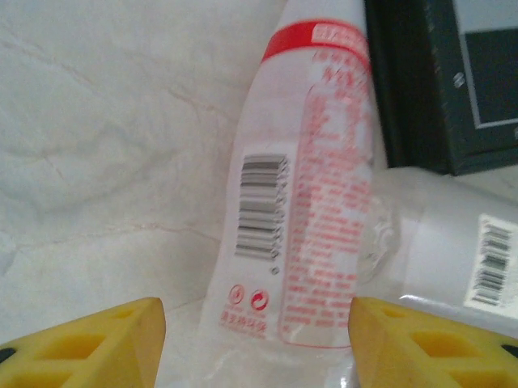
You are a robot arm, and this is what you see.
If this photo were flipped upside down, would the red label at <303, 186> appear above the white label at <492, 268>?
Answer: no
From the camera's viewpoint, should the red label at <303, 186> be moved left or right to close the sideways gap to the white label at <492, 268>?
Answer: right
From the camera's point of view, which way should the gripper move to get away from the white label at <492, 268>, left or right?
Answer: left
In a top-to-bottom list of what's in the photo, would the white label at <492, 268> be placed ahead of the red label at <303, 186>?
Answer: no
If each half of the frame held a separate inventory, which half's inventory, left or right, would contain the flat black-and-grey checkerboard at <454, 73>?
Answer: right
